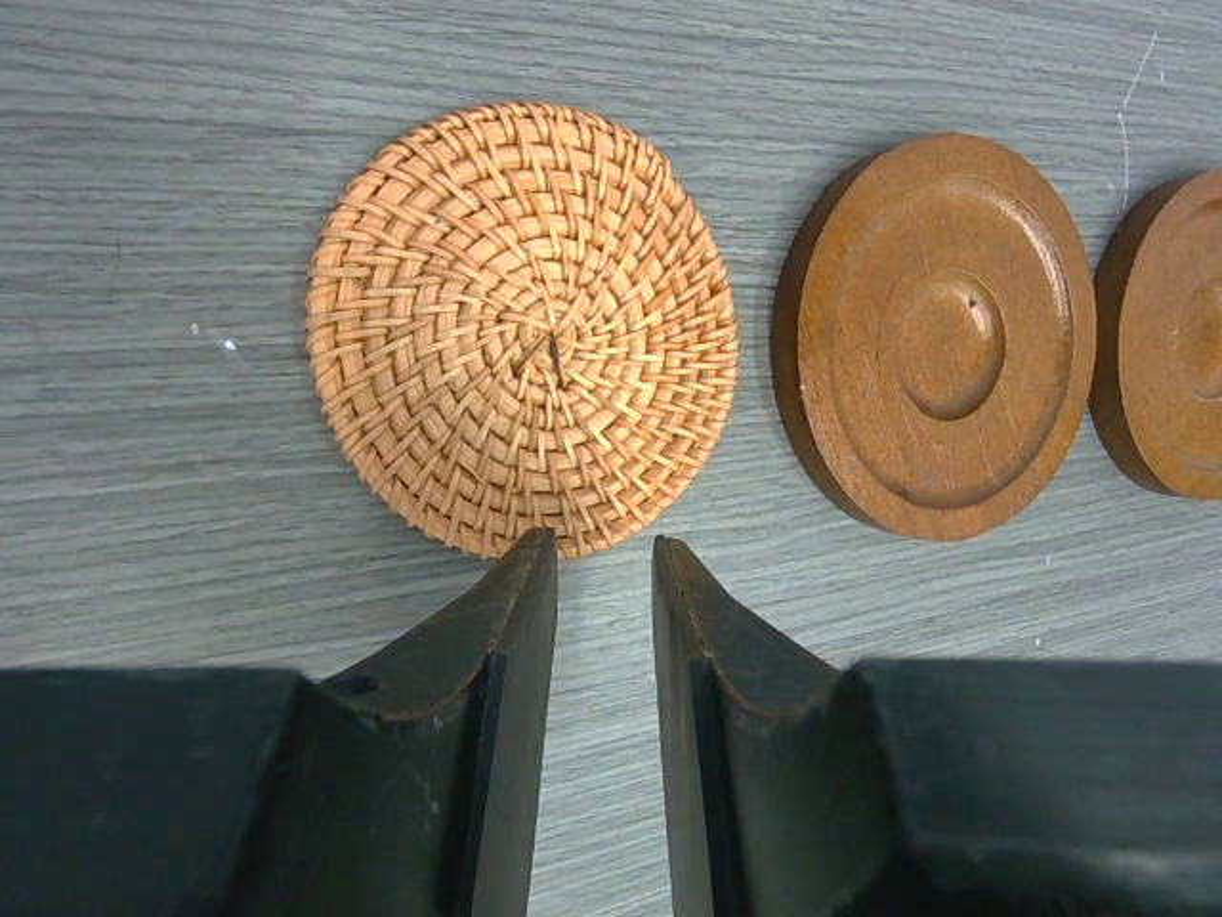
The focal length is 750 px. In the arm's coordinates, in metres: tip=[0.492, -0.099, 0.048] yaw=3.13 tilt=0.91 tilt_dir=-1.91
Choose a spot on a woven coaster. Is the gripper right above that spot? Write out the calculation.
Woven coaster: at (522, 354)
Spot straight below the gripper: (564, 532)
Offset right in the picture ≈ -0.011 m
Offset up in the picture ≈ 0.039 m
Picture right, in the arm's axes = (cos(yaw), sin(yaw)) = (cos(3.13), sin(3.13)) = (-1.000, 0.012)
Picture up, in the arm's axes = (-sin(yaw), cos(yaw)) = (-0.012, -1.000)
Move = offset right × picture right + offset up × picture up = -0.011 × (-1.000, 0.012) + 0.039 × (-0.012, -1.000) = (0.011, -0.039) m
Goal = tip + move = (0.492, -0.099) + (0.011, -0.039) = (0.503, -0.138) m
Distance to move = √(0.011² + (-0.039)²) = 0.041 m
Lined up (within 0.02 m)? 0.041 ≥ 0.02, so no
